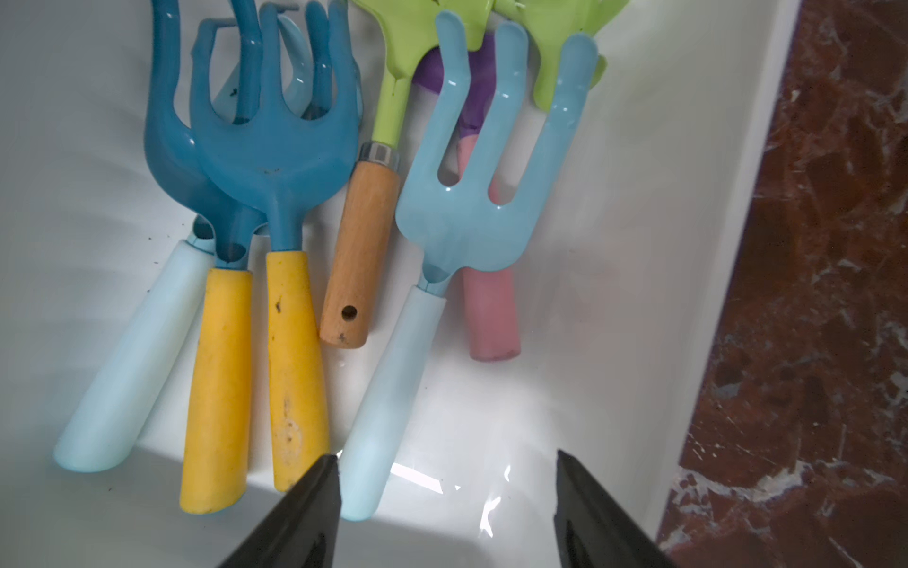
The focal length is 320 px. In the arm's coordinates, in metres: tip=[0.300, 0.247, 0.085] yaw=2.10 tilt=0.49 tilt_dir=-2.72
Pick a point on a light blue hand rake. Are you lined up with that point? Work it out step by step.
Light blue hand rake: pixel (467, 207)
Going straight down, the gripper lands at: (437, 391)
Offset right in the image ≈ 0.012 m
Offset up in the image ≈ 0.087 m
Image right, in the arm's axes = (cos(yaw), sin(yaw)) = (cos(2.10), sin(2.10)) = (-0.505, 0.863)
Image up, in the arm's axes = (-sin(yaw), cos(yaw)) = (-0.863, -0.505)
Move = offset right · image right + offset up · image up = 0.012 · (-0.505, 0.863) + 0.087 · (-0.863, -0.505) = (-0.081, -0.034) m
Target = tip + move = (0.300, 0.247) + (-0.081, -0.034) = (0.219, 0.213) m
Distance to move = √((-0.081)² + (-0.034)²) = 0.088 m
Lined up (within 0.02 m)? 0.088 ≥ 0.02, so no
